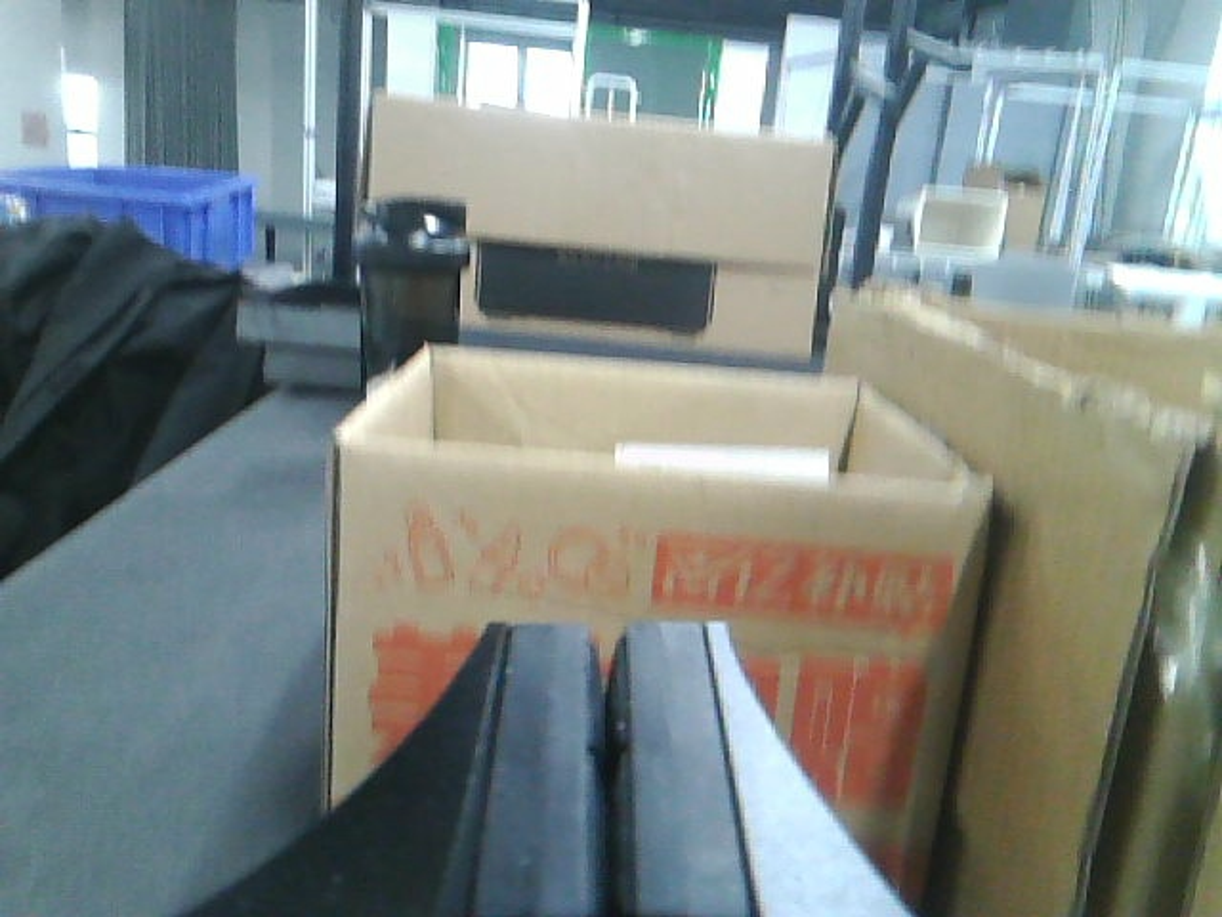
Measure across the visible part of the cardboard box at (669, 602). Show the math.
Real size ~ 19.7 cm
Edges: (332, 550), (966, 648)
Apparent size = sqrt((966 - 332)**2 + (648 - 550)**2) = 642 px
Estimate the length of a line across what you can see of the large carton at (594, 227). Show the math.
Real size ~ 21.1 cm
Edges: (583, 339), (605, 122)
Apparent size = sqrt((605 - 583)**2 + (339 - 122)**2) = 218 px
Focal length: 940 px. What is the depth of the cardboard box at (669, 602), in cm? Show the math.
Distance from the camera = focal length * real size / apparent size = 940 * 19.7 / 642 = 28.8 cm
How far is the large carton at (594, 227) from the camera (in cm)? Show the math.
Distance from the camera = focal length * real size / apparent size = 940 * 21.1 / 218 = 91.0 cm
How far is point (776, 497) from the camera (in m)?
0.283
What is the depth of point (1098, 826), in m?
0.235
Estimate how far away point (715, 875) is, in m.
0.067
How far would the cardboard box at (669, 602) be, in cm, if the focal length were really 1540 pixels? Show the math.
Distance from the camera = focal length * real size / apparent size = 1540 * 19.7 / 642 = 47.3 cm
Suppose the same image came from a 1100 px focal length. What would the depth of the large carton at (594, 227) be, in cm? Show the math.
Distance from the camera = focal length * real size / apparent size = 1100 * 21.1 / 218 = 106.5 cm
